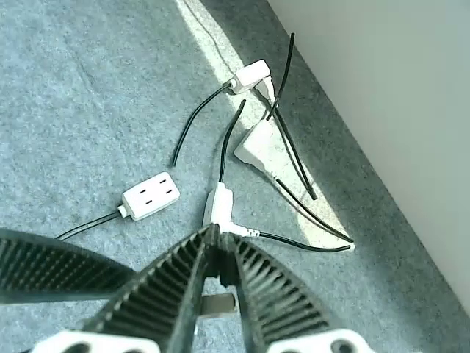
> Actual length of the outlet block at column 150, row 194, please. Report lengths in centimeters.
4.9 cm.
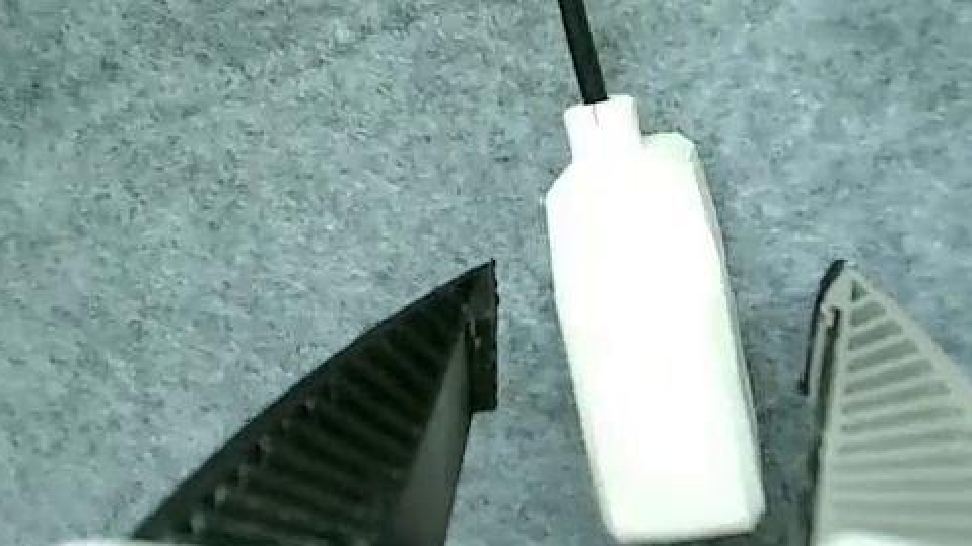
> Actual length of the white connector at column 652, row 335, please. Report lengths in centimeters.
5.9 cm.
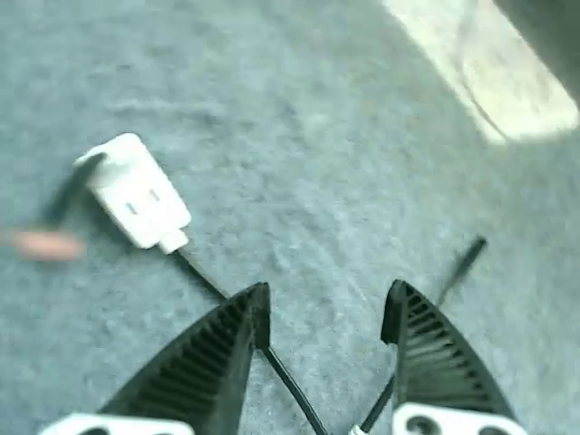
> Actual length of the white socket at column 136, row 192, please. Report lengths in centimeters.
5.9 cm.
